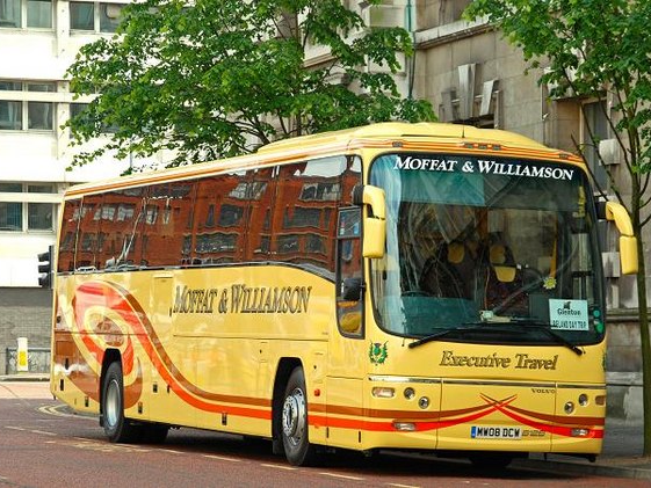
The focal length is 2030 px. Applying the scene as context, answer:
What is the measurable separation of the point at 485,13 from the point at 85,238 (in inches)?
329

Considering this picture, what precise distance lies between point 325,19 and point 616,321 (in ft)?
21.9

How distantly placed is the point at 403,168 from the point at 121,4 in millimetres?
49720

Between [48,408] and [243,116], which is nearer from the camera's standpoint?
[243,116]

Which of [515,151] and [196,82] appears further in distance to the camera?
[196,82]

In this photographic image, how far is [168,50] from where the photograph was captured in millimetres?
31418

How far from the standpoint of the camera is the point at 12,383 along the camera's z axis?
60.1 m

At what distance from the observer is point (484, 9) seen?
23.0 m

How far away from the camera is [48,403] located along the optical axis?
43561 mm

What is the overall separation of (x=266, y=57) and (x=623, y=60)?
1010 cm

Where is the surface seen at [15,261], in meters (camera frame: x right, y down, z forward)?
(-10.42, 0.59, 68.24)

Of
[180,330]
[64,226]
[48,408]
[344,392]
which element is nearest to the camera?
[344,392]

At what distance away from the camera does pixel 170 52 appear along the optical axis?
103 feet

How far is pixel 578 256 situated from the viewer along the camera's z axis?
67.7 ft

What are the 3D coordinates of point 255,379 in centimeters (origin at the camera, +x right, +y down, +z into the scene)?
(-78, 152, 2271)

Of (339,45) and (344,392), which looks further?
(339,45)

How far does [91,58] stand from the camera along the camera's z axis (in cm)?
3411

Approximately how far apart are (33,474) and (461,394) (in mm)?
4240

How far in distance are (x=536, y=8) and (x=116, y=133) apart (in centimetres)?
1190

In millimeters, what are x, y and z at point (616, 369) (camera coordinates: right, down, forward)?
(4344, 1869, 30214)

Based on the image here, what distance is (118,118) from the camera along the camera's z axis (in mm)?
32516

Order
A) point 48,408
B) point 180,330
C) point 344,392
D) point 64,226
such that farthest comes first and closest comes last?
point 48,408
point 64,226
point 180,330
point 344,392

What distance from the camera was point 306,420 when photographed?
2128cm
